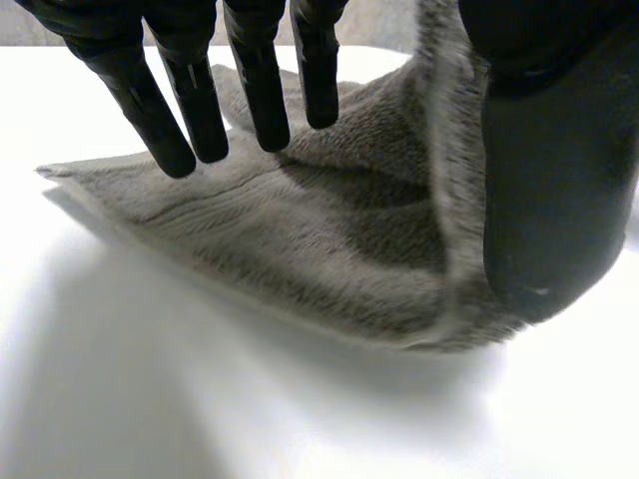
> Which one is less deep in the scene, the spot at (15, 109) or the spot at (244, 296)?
The spot at (244, 296).
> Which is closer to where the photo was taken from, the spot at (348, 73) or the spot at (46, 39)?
The spot at (46, 39).
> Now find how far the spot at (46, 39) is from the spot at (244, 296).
~56 centimeters.
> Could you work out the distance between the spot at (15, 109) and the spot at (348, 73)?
~51 centimeters.
